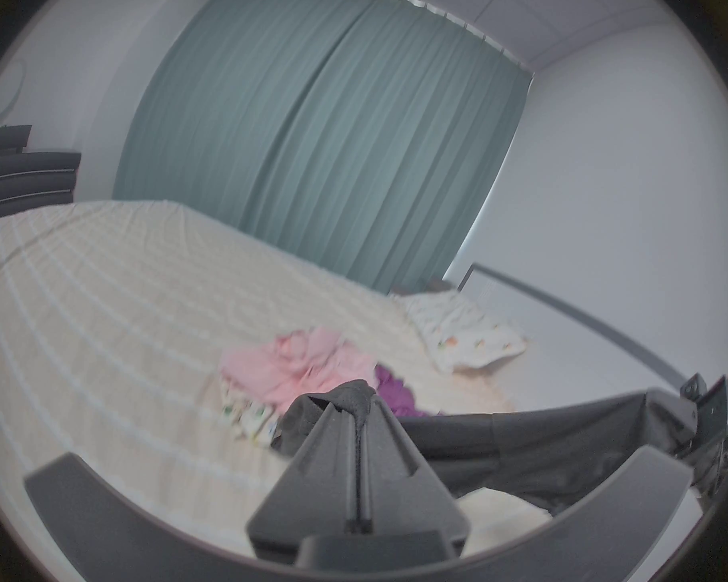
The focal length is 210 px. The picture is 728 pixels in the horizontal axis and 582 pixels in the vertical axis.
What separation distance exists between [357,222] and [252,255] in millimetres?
826

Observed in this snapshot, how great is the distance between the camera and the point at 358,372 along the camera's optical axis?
38.0cm

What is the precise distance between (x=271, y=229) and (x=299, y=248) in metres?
0.261

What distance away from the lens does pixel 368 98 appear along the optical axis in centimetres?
115.6

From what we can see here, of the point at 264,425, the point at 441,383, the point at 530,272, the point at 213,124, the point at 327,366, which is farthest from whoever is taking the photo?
the point at 213,124

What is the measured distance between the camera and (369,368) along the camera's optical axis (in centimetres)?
42.2

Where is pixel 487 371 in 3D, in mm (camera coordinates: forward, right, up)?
(839, 566, -367)

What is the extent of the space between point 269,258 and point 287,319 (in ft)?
1.634

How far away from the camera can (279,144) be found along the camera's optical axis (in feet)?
4.017

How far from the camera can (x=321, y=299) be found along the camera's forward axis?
810 millimetres

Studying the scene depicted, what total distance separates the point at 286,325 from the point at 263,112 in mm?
1623

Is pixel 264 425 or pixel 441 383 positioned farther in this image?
pixel 441 383

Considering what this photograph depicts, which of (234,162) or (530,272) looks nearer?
(530,272)

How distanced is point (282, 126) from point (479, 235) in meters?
1.633

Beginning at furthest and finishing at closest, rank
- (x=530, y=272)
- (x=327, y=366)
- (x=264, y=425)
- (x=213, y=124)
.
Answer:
(x=213, y=124)
(x=530, y=272)
(x=327, y=366)
(x=264, y=425)

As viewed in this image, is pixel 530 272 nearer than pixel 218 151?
Yes

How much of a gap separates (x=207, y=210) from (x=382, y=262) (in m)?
1.471

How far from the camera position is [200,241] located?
71.8 centimetres

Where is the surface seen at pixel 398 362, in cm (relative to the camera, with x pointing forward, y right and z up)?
(63.8, 10.9, -22.8)

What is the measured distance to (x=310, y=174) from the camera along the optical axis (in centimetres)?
132.6

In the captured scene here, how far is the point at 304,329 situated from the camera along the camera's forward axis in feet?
1.854

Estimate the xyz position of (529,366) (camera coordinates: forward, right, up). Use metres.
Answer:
(0.660, 0.651, -0.296)

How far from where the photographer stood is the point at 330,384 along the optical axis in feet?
1.074
